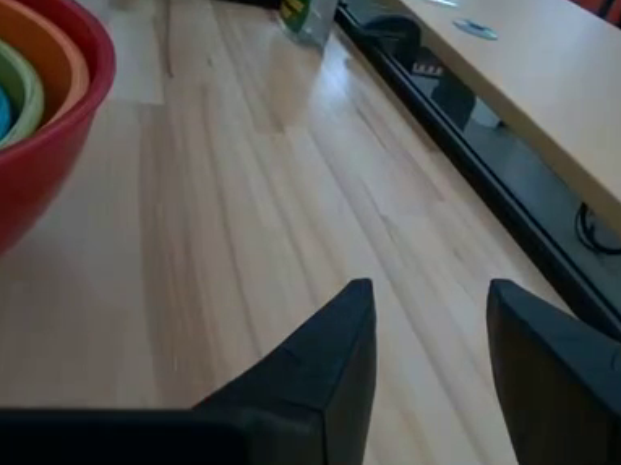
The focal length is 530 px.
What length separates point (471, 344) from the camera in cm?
30.9

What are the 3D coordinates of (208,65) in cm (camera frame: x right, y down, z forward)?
(-10.0, -16.6, 53.0)

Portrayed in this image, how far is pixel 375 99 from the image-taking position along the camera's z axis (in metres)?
0.562

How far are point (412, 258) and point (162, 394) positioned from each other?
18.6 centimetres

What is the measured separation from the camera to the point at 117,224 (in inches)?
12.83

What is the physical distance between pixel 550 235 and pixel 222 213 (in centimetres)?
25.2

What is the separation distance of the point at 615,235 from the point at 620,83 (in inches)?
16.68

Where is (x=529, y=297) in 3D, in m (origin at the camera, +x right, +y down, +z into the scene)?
(0.040, 0.012, 0.093)

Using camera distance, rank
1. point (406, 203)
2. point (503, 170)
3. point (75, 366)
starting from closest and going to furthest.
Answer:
point (75, 366) < point (406, 203) < point (503, 170)

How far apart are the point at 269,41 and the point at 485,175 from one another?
31.8cm

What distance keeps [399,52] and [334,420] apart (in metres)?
0.705

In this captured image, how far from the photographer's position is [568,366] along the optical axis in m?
0.066

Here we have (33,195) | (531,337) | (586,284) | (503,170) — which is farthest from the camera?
(503,170)

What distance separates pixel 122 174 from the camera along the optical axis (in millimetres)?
362

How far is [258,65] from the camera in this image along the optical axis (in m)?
0.560

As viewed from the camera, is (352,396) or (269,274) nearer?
(352,396)

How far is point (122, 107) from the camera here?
427 millimetres

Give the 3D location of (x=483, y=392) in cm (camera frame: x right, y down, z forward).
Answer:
(9.6, 8.8, 28.3)

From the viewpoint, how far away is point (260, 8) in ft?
2.316

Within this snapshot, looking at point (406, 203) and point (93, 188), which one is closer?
point (93, 188)

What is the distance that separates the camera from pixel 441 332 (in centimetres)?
31.3

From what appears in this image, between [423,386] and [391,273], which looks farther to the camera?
[391,273]

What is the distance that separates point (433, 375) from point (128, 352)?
156 millimetres
